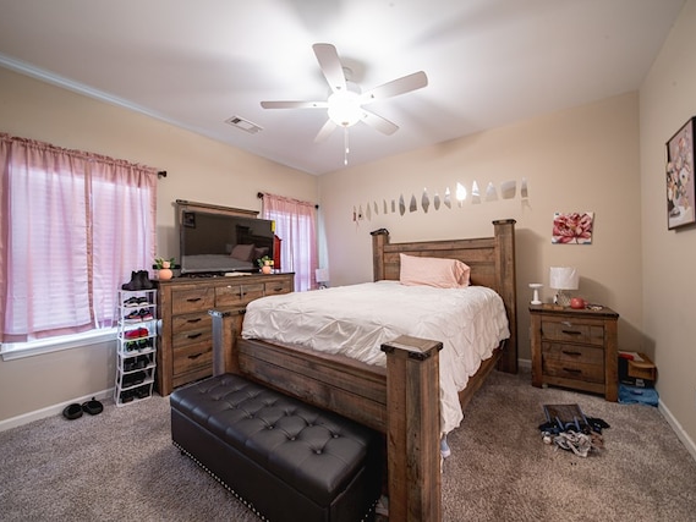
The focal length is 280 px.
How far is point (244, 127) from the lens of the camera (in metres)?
3.22

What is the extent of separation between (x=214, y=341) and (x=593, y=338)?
10.1 feet

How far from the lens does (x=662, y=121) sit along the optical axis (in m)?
2.03

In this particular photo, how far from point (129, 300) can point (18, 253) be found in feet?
2.53

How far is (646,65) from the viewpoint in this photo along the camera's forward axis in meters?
2.16

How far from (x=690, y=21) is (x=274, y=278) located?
3934mm

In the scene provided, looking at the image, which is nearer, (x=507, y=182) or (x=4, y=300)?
(x=4, y=300)

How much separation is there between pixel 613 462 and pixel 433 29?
2.91 m

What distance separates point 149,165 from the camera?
2953mm

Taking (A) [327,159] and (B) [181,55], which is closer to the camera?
(B) [181,55]

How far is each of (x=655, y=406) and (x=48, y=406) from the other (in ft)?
15.9

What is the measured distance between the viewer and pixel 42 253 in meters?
2.29

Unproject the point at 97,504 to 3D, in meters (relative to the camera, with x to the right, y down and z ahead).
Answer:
(-1.28, 1.25, 1.45)

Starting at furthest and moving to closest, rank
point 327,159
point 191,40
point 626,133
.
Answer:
point 327,159 → point 626,133 → point 191,40

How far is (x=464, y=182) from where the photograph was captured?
3.46 metres

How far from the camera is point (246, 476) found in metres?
1.26

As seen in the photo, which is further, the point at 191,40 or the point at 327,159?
the point at 327,159

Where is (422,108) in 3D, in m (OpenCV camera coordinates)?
(0.77, -1.57, 2.80)

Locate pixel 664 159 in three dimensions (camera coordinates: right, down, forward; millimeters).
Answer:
(2389, -764, 1996)

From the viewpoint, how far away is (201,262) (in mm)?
3073

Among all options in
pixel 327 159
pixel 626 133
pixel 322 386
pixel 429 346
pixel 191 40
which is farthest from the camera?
pixel 327 159

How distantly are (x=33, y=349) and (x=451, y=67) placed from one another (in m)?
4.04

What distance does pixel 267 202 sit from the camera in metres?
4.03
